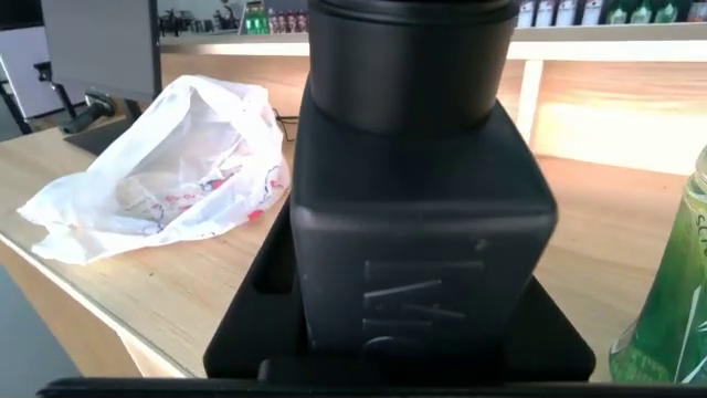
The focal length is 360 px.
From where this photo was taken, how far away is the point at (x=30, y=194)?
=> 56.9 cm or so.
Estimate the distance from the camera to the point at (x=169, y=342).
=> 29.2 cm or so.
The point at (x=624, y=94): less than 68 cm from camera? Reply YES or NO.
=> YES
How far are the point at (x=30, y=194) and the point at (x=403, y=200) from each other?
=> About 73.5 cm apart.
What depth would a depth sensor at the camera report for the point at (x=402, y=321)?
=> Roughly 6.3 cm from the viewpoint.
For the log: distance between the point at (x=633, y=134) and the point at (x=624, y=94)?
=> roughly 5.4 cm
